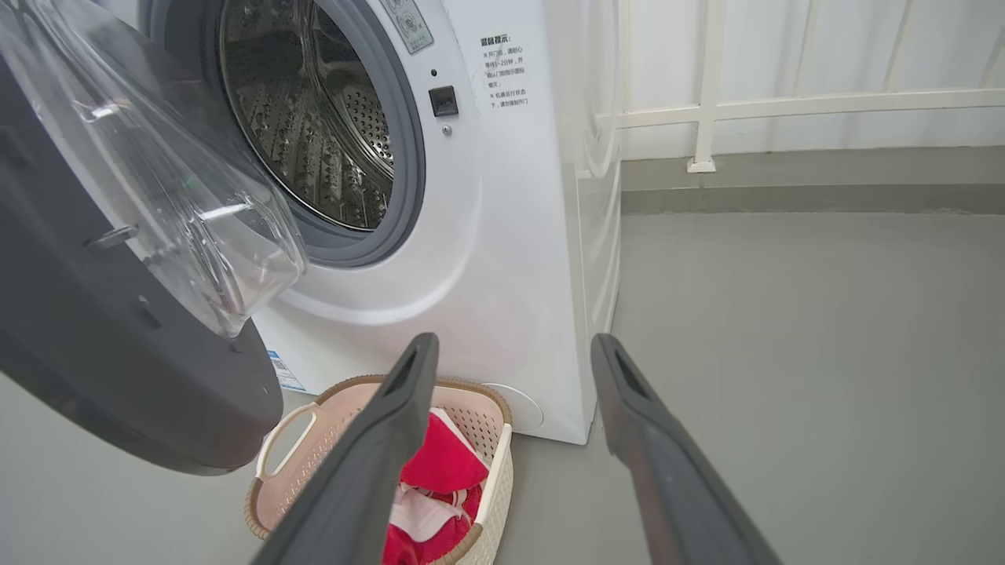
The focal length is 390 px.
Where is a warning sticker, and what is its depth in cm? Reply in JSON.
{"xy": [504, 53], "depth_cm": 25.5}
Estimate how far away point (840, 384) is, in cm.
51.4
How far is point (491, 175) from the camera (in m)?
0.312
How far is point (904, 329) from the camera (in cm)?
56.3
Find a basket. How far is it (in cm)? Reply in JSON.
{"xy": [473, 402], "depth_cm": 48.2}
